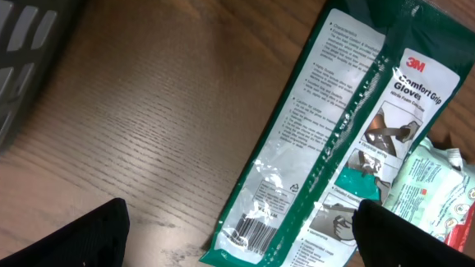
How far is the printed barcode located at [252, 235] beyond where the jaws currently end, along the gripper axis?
~10.7 centimeters
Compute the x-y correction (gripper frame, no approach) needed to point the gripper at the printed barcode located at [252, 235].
1.3 centimeters right; 13.6 centimeters down
